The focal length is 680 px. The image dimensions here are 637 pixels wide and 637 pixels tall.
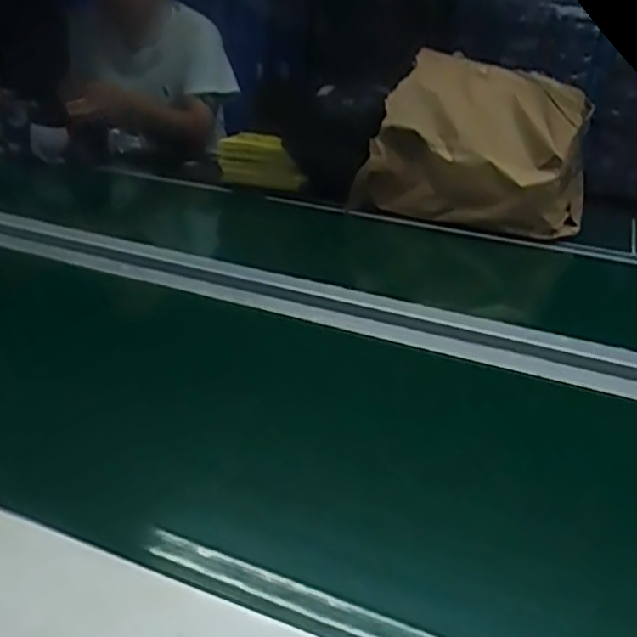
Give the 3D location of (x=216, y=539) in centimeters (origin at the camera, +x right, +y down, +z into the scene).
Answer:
(-18.1, 39.1, 120.4)

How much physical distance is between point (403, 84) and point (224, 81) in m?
0.710

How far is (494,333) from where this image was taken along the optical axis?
31.23 inches

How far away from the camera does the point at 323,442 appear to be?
1.123m

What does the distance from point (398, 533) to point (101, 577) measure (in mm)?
810

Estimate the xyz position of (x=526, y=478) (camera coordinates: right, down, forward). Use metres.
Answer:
(0.313, 0.241, 1.026)

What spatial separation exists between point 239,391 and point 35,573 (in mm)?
662

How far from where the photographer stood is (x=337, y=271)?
4.272 ft

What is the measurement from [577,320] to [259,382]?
1.889ft

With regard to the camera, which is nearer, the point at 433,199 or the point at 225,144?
the point at 433,199

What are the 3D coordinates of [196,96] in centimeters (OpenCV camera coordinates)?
(-28.6, -52.2, 160.0)

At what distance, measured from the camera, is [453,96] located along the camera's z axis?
46.55 inches

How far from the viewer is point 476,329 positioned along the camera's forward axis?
80.3 cm

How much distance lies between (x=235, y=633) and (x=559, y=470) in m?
0.766

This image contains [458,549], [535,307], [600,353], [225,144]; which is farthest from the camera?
[225,144]

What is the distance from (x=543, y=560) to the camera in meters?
1.024

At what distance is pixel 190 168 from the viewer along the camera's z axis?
1538 millimetres

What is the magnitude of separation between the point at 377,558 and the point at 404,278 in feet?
1.647

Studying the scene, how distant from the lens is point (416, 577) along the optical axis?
3.656 feet

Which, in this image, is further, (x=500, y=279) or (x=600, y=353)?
(x=500, y=279)

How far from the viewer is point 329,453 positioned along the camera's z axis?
44.29 inches

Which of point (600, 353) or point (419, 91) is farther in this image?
point (419, 91)

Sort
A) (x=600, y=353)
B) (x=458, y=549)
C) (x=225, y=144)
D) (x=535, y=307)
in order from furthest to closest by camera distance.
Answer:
(x=225, y=144)
(x=535, y=307)
(x=458, y=549)
(x=600, y=353)
